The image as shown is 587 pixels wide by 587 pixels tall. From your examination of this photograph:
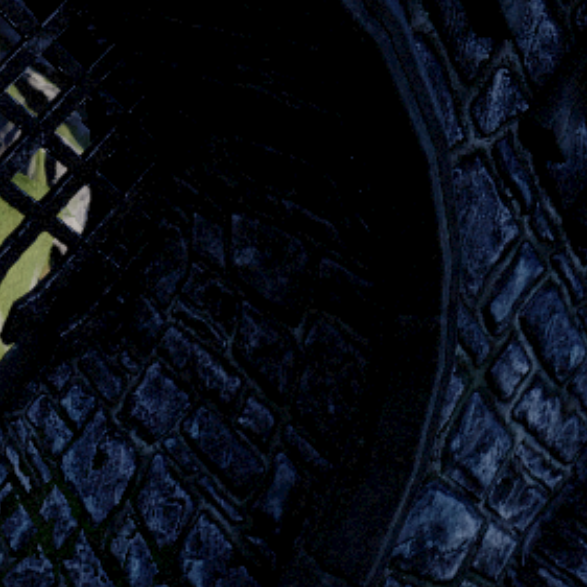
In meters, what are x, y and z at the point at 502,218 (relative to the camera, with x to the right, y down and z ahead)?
(1.24, -0.48, 4.03)

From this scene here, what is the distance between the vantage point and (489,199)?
3.88 m

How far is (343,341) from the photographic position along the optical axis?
14.2 ft

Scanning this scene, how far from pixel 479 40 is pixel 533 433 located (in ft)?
10.7

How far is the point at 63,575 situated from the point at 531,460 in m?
3.67

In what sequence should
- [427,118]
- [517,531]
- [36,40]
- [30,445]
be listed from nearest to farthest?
[427,118], [36,40], [517,531], [30,445]

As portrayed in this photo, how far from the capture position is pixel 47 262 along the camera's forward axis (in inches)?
1504

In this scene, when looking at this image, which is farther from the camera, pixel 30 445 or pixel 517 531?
pixel 30 445

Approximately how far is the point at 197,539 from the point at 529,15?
4.01m

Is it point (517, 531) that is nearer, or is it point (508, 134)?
point (508, 134)

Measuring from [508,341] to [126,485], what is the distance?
10.2ft

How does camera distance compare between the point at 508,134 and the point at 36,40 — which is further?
the point at 36,40

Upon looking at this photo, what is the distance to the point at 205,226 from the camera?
5405 millimetres

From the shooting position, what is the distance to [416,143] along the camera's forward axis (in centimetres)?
294

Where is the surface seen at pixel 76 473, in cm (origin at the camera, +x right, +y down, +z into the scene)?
(-184, 144, 590)

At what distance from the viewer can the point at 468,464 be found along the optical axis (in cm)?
494

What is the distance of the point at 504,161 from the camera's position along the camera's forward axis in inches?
151

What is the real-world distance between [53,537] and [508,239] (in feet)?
13.8

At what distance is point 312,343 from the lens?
458cm

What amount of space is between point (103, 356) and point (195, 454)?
5.38ft

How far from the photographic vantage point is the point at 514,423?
5154mm

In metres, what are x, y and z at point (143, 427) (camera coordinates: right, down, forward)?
(-1.25, 1.03, 5.72)

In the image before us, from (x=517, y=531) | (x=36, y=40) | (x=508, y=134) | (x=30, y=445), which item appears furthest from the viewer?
(x=30, y=445)
